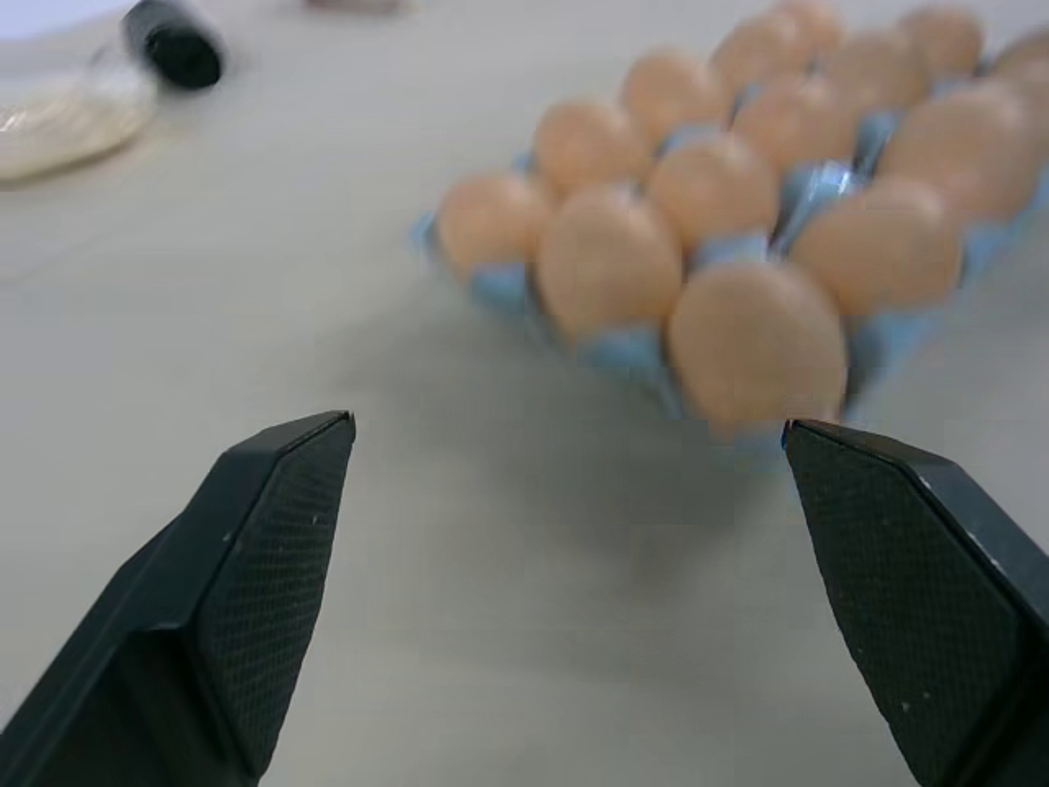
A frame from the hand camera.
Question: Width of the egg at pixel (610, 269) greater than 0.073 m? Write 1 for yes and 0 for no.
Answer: 0

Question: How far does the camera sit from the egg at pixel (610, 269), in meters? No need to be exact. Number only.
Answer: 0.16

